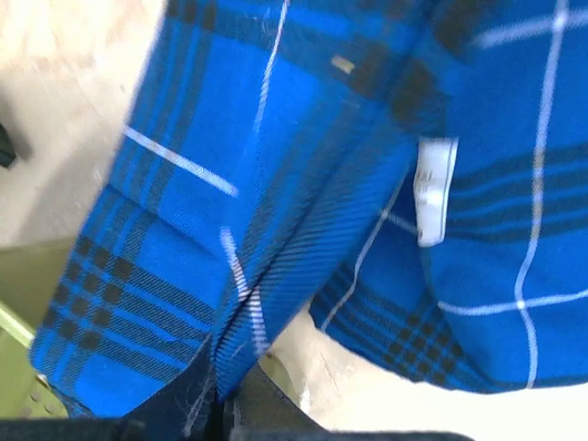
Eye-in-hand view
Q: How wide does the small neck label at [436, 152] measure?
A: 1.3 centimeters.
Q: What is the depth value of the small neck label at [436, 152]?
1: 16.5 centimeters
2: 23.2 centimeters
A: 1
